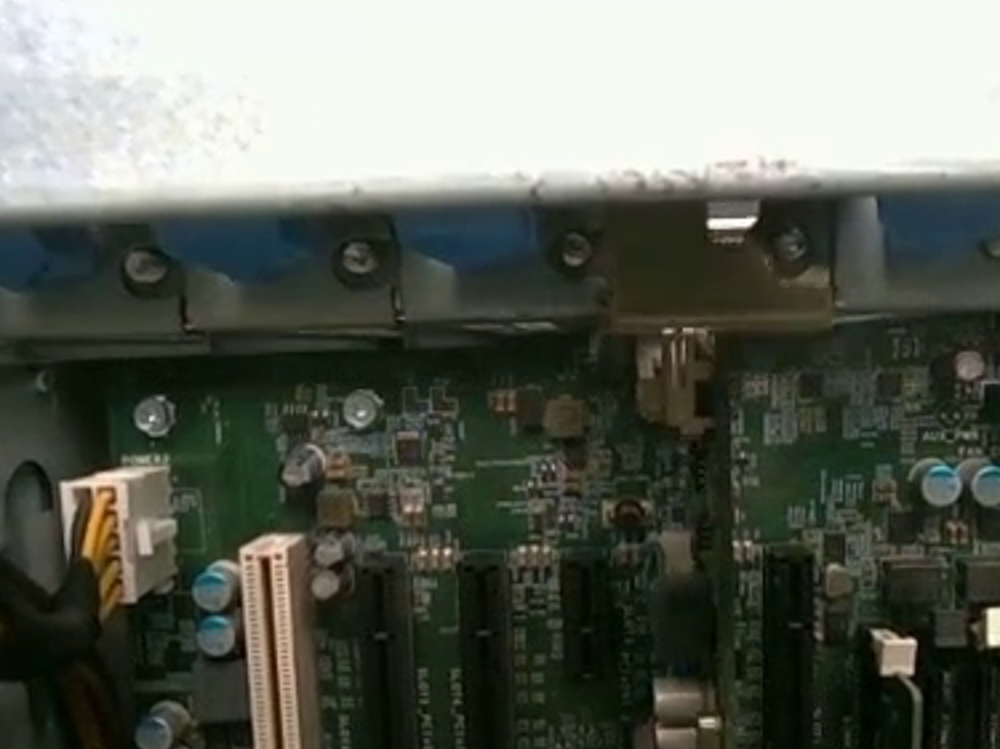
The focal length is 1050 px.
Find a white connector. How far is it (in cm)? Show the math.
Position in the image: (142, 491)
Edges: (112, 471), (127, 601)
Span in the image = √((127 − 112)² + (601 − 471)²) = 131 px
Physical span ≈ 2.4 cm
Distance from the camera = focal length × physical span / span in the image = 1050 × 2.4 / 131 = 19.2 cm
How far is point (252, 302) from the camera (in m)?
0.100
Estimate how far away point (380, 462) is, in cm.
21.1
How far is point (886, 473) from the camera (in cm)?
21.2
